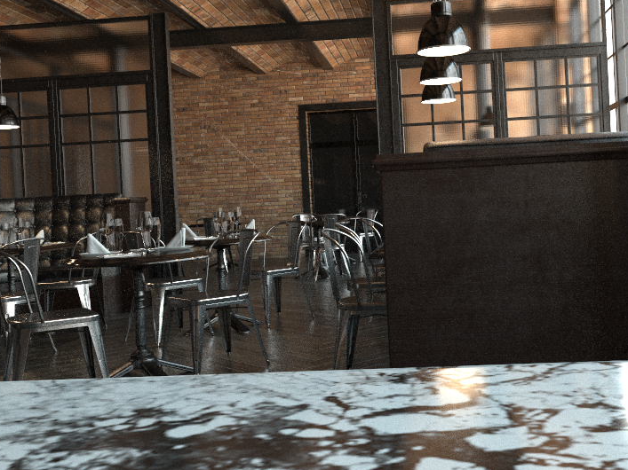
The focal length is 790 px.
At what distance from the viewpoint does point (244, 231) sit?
521 cm

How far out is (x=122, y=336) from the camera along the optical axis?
652 cm

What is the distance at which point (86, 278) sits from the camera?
6.89m

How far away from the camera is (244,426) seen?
0.37 meters

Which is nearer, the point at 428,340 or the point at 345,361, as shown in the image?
the point at 428,340

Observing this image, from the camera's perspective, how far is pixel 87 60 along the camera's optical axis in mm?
8512

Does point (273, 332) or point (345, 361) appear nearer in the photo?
point (345, 361)

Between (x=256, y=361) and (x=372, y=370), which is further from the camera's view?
(x=256, y=361)

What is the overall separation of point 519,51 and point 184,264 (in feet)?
27.4

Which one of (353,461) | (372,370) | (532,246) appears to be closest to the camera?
(353,461)

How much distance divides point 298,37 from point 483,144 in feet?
27.6

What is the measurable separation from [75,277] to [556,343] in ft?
19.3

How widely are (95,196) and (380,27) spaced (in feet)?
11.2

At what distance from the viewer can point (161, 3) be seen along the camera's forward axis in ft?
31.2

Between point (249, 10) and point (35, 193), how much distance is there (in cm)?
398

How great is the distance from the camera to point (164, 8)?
33.4 ft

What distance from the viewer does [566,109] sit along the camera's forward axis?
7863 millimetres

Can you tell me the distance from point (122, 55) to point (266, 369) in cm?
484

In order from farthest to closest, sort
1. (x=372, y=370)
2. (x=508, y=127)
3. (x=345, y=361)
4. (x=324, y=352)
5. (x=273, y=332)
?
(x=508, y=127)
(x=273, y=332)
(x=324, y=352)
(x=345, y=361)
(x=372, y=370)

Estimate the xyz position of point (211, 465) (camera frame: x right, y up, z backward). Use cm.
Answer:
(-4, -9, -32)

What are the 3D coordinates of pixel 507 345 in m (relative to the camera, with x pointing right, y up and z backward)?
(0.65, -0.37, -2.63)

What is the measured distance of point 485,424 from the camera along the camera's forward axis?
1.13 feet

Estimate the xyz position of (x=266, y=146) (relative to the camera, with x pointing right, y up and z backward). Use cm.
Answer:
(-88, 167, -1491)
